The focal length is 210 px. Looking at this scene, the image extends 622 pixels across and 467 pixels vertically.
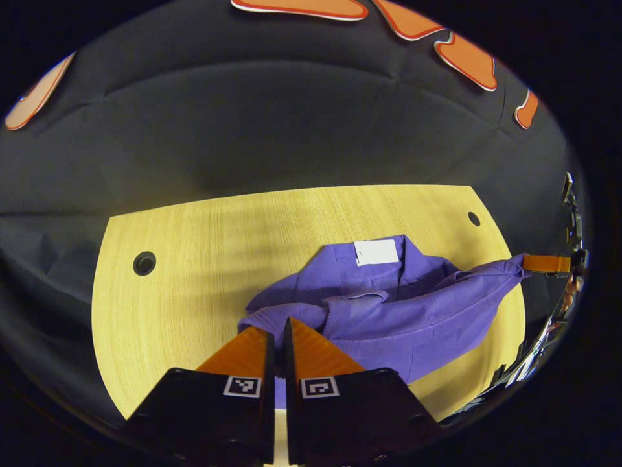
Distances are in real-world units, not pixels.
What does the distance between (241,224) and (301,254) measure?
0.139 m

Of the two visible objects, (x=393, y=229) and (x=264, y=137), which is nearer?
(x=264, y=137)

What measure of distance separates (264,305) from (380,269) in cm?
22.2

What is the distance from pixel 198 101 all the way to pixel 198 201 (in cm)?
29.4

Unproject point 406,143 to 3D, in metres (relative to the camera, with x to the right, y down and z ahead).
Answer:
(0.183, -0.186, 0.323)

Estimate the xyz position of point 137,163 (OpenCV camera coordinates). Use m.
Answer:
(-0.268, -0.132, 0.227)

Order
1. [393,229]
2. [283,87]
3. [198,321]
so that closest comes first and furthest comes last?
[283,87] → [198,321] → [393,229]

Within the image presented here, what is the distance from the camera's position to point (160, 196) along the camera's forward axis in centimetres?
34.2

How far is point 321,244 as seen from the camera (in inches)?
15.60

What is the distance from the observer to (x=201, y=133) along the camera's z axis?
0.222 metres

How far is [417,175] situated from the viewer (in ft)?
1.499

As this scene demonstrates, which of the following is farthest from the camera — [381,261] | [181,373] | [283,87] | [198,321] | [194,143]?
[381,261]

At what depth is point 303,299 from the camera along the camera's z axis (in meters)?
0.322

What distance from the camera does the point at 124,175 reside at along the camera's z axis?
23.6 centimetres

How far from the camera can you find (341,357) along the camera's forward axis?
3.65 inches

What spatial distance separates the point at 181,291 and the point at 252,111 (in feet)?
1.131

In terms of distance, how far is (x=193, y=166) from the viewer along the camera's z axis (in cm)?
28.4

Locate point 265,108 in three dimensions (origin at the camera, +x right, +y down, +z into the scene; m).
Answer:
(-0.049, -0.178, 0.212)

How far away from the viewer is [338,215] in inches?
17.35

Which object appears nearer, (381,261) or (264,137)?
(264,137)

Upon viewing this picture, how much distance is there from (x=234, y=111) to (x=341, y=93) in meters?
0.136

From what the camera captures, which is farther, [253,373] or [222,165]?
[222,165]

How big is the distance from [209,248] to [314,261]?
20.0cm
